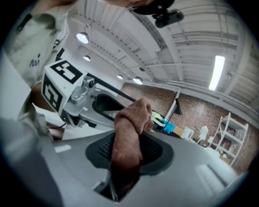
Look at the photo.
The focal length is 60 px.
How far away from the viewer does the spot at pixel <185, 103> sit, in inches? Roughly 85.2 inches from the viewpoint.
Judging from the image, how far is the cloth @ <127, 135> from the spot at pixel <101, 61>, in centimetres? Approximately 646.4 centimetres.
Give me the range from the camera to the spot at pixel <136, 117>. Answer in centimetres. The depth is 8.5 centimetres.
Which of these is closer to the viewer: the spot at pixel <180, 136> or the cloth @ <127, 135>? That's the cloth @ <127, 135>.
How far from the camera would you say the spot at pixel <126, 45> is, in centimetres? Depth: 217.4 centimetres.
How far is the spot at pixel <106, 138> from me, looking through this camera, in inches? It's roughly 2.6 inches from the lens.
